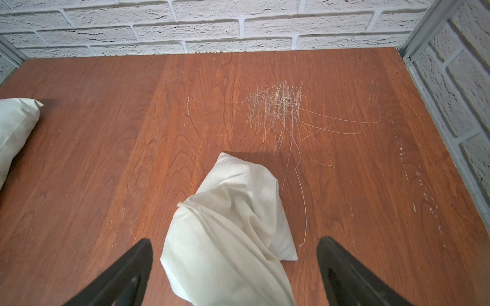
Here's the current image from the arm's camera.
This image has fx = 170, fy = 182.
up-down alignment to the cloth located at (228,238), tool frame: 6.8 cm down
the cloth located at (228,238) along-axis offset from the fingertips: 5.9 cm
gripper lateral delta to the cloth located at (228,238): 0.9 cm to the left
